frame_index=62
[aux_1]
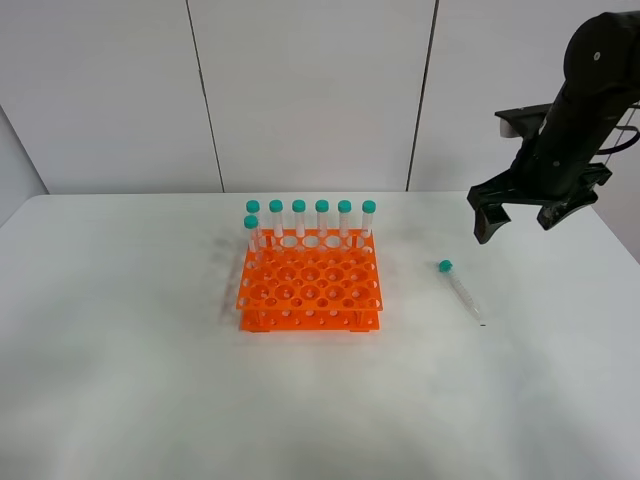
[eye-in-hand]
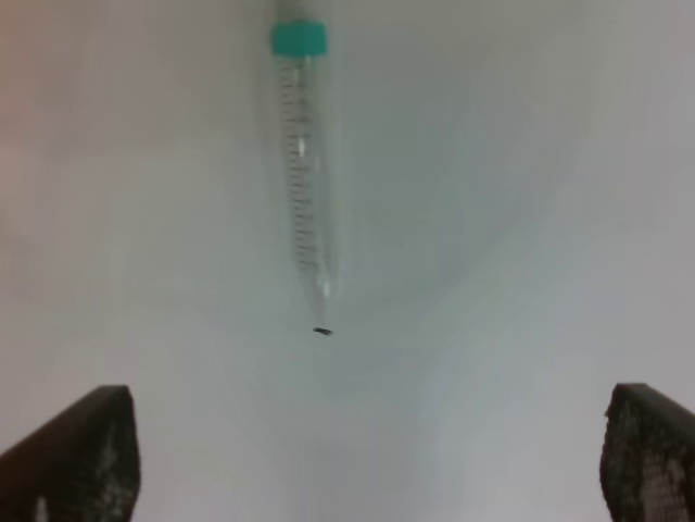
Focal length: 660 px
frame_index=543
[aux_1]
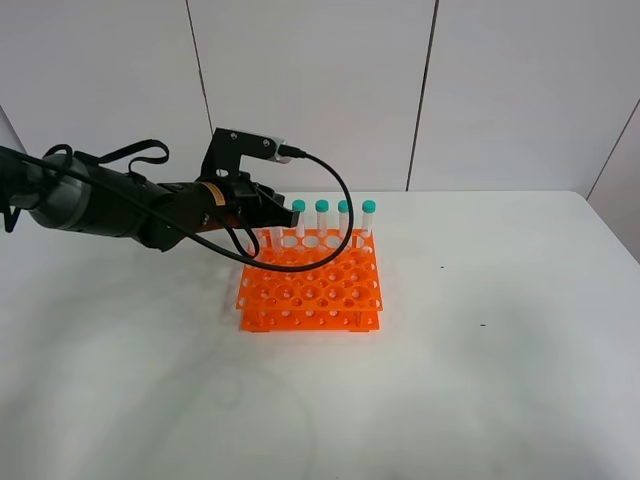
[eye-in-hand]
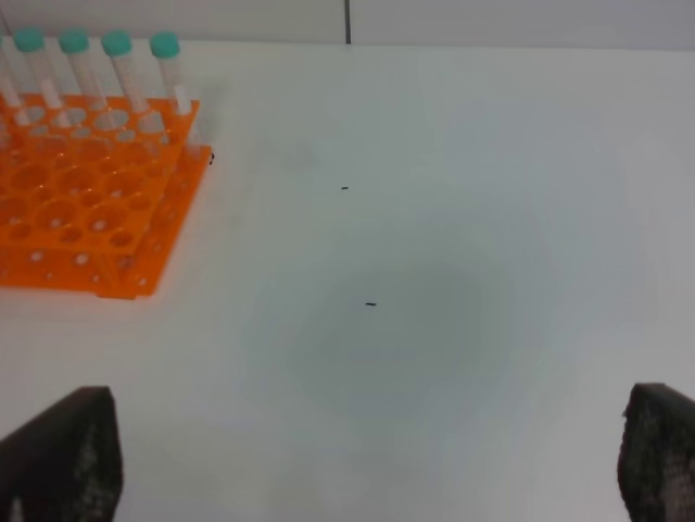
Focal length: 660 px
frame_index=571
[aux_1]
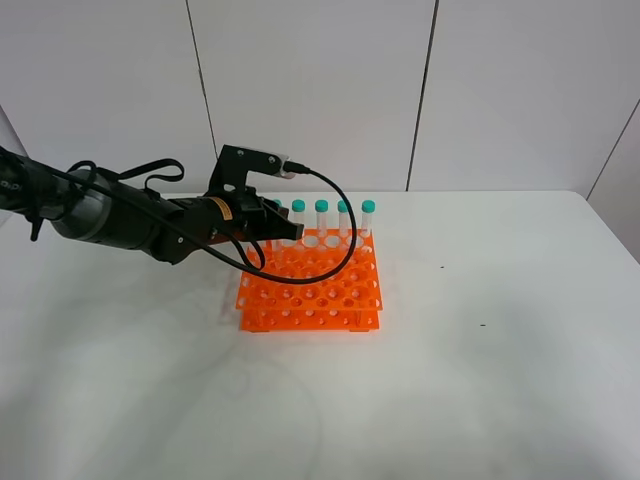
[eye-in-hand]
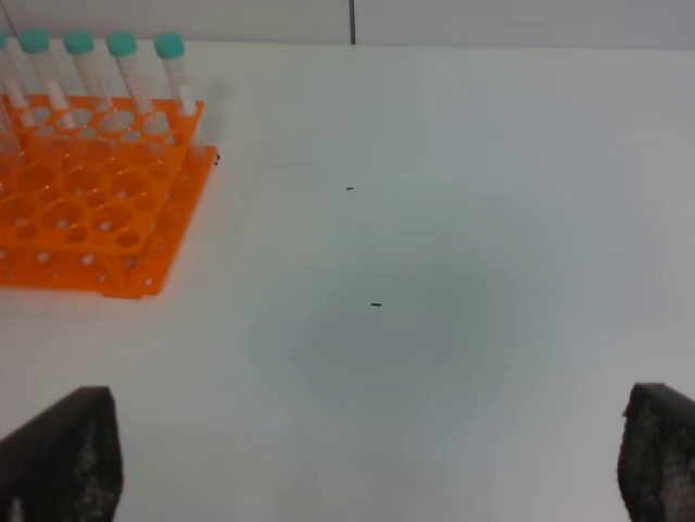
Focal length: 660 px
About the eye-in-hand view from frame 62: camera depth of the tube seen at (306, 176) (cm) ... 27.3
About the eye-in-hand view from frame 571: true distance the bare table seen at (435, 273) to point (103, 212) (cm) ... 24.1
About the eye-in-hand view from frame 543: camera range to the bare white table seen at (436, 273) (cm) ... 49.0
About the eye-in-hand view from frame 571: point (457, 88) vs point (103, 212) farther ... point (457, 88)
